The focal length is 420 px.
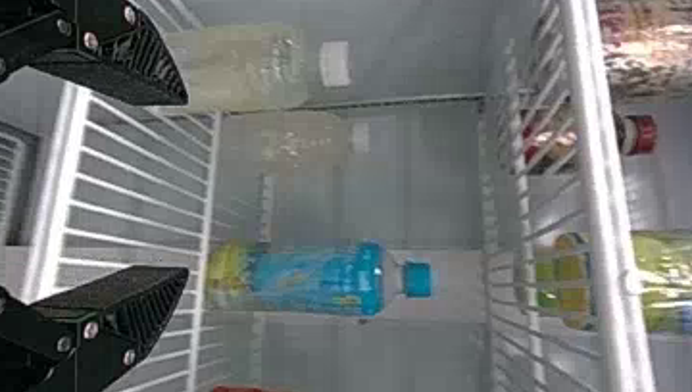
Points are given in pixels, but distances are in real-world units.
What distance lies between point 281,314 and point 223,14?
0.362m

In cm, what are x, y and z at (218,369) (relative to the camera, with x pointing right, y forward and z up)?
(-14.3, 46.3, -19.4)

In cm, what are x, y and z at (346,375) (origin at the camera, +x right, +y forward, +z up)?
(0.0, 51.9, -22.1)

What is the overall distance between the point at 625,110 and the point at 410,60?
0.282m

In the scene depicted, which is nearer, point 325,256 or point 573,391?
point 325,256

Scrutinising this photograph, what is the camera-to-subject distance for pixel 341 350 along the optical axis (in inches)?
20.68

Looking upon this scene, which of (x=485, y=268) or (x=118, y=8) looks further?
(x=485, y=268)

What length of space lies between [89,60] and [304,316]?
18.04 inches

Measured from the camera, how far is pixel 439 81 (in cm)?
49.7

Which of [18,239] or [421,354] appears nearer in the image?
[421,354]

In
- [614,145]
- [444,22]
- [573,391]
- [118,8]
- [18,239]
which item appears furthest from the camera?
[18,239]

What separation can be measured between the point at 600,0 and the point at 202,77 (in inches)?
10.27

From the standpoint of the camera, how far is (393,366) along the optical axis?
0.512 metres

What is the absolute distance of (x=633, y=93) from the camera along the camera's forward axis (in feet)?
0.859

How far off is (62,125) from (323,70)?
6.57 inches

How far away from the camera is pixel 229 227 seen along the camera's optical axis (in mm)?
523

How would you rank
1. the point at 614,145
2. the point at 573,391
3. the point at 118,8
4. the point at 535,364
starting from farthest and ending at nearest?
the point at 573,391, the point at 535,364, the point at 614,145, the point at 118,8

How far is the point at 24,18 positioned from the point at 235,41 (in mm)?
185

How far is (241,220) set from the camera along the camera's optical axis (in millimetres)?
531

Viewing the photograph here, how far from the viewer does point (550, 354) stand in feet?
1.592

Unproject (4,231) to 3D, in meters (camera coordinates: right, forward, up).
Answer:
(-0.539, 0.632, -0.057)

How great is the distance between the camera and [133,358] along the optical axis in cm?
14.5

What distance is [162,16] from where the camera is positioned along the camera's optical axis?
13.08 inches
